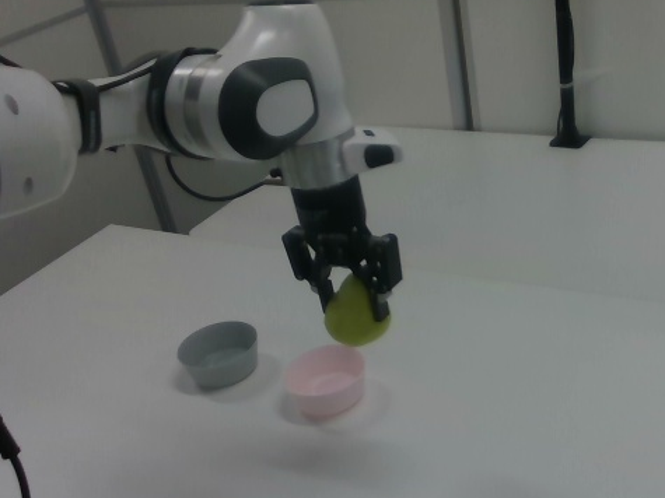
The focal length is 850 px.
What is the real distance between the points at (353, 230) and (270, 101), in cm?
19.1
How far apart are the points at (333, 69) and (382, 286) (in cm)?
23.6
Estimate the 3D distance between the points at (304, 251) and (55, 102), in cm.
39.8
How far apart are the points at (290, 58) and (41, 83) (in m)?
0.24
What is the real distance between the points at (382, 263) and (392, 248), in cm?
2.0
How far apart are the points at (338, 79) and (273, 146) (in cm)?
11.1
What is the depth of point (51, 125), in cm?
60.2
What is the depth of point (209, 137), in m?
0.77
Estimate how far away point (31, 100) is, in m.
0.59
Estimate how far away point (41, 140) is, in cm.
59.5
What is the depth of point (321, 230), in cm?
90.1
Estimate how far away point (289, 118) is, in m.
0.78
